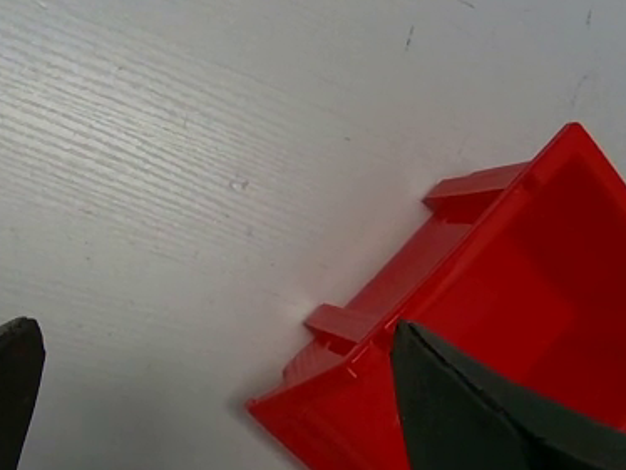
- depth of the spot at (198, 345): 308 mm
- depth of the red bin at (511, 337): 361 mm
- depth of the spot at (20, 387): 129 mm
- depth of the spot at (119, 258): 296 mm
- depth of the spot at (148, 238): 301 mm
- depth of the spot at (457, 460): 107 mm
